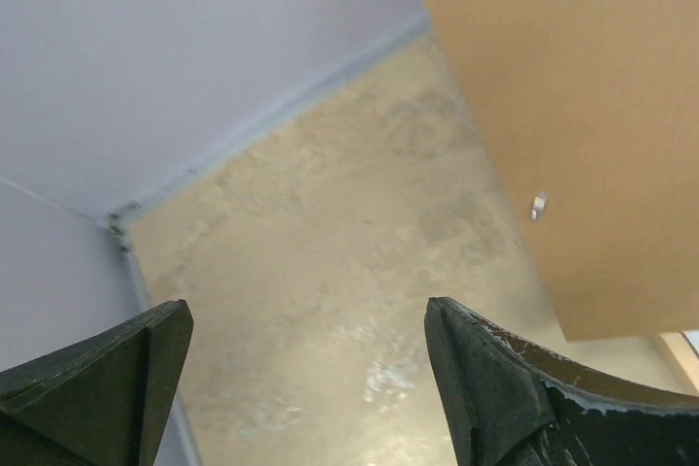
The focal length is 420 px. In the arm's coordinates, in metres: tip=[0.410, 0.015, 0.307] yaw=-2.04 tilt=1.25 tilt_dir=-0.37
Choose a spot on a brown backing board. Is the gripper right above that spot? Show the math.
Brown backing board: pixel (597, 80)
Going straight down, the gripper lands at: (406, 375)
Error right in the image ≈ 0.149 m
Error up in the image ≈ 0.149 m
Image right, in the arm's axes = (cos(yaw), sin(yaw)) = (cos(-2.04), sin(-2.04)) = (-0.452, -0.892)
Image up, in the arm's axes = (-sin(yaw), cos(yaw)) = (0.892, -0.452)
Move = error right · image right + error up · image up = 0.149 · (-0.452, -0.892) + 0.149 · (0.892, -0.452) = (0.066, -0.200) m
Goal = tip + move = (0.410, 0.015) + (0.066, -0.200) = (0.476, -0.185) m
Distance to move = √(0.066² + (-0.200)²) = 0.211 m
Lined up (within 0.02 m)? 0.211 ≥ 0.02, so no
